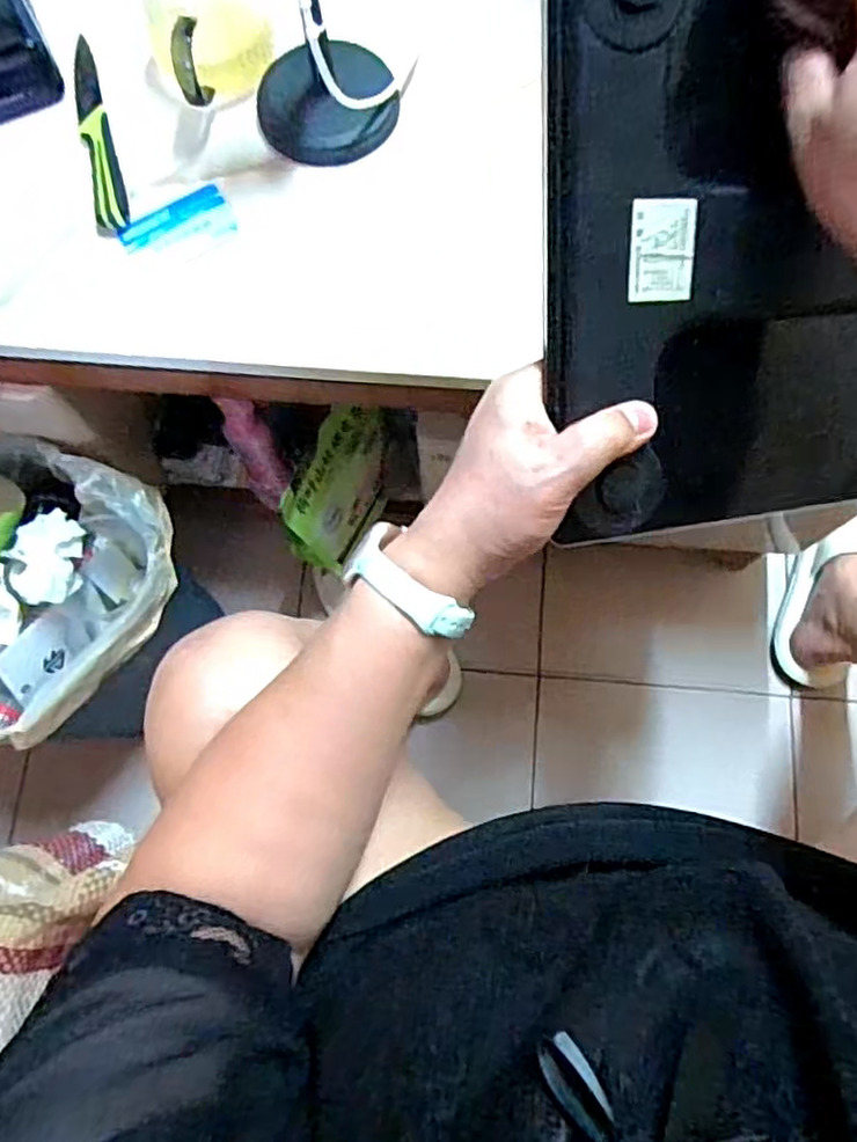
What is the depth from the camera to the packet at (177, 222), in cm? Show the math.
Edge pixels: (126, 252), (229, 203)
Actual size across the line of sight ≈ 8.7 cm
Apparent size = √((229 − 126)² + (252 − 203)²) = 114 px
Focal length ≈ 740 px
Distance = focal length × actual size ÷ apparent size = 740 × 8.7 ÷ 114 = 56.5 cm
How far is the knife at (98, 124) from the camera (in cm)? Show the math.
Edge pixels: (78, 37), (116, 236)
Actual size across the line of sight ≈ 15.7 cm
Apparent size = √((116 − 78)² + (236 − 37)²) = 203 px
Distance = focal length × actual size ÷ apparent size = 740 × 15.7 ÷ 203 = 57.2 cm
